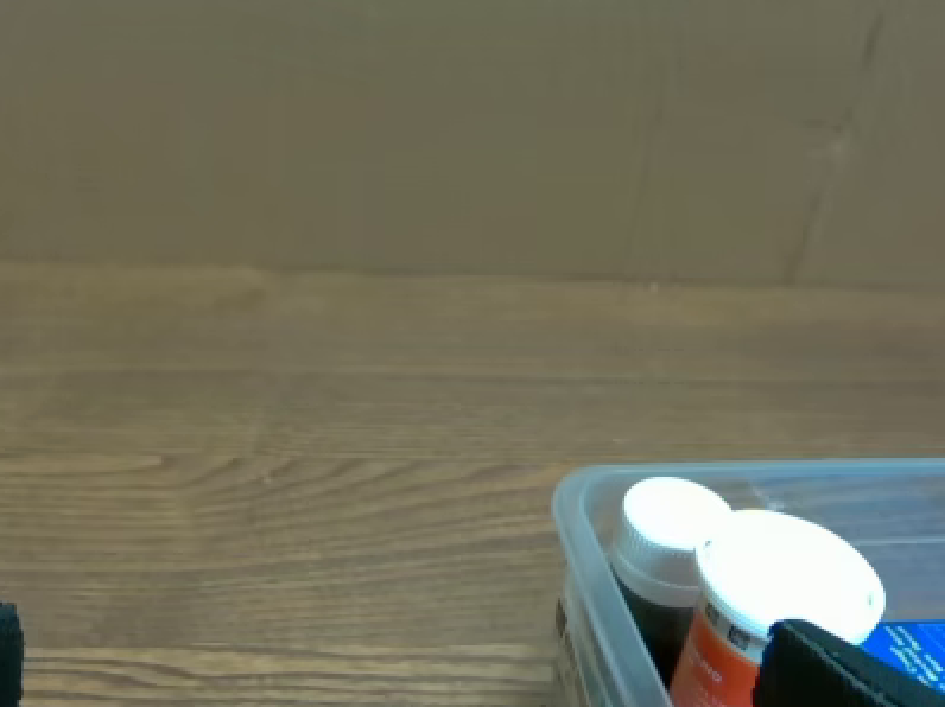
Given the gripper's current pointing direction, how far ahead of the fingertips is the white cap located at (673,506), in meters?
Approximately 0.097 meters.
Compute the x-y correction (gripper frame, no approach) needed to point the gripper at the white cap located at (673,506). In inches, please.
Shift 3.0 inches right and 1.9 inches down.
